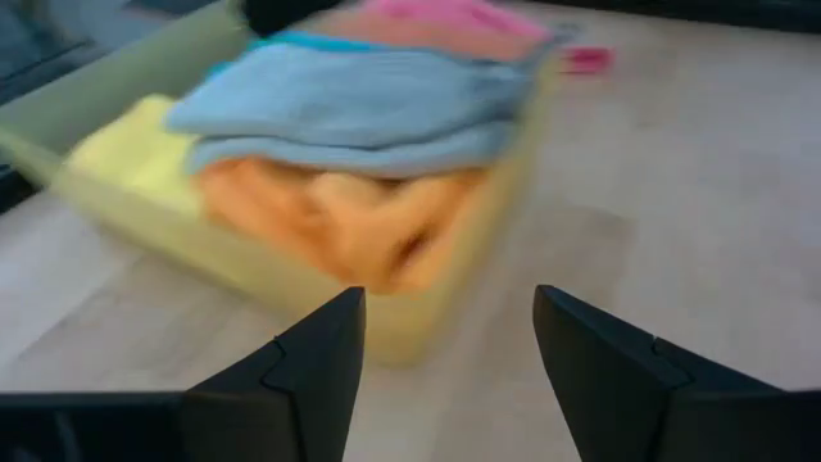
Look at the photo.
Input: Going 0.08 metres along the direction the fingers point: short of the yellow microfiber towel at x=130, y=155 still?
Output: yes
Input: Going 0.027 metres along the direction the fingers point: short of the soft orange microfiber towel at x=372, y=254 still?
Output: yes
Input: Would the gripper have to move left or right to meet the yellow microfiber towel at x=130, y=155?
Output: left
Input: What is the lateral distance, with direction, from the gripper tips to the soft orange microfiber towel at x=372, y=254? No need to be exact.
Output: left by 3 centimetres
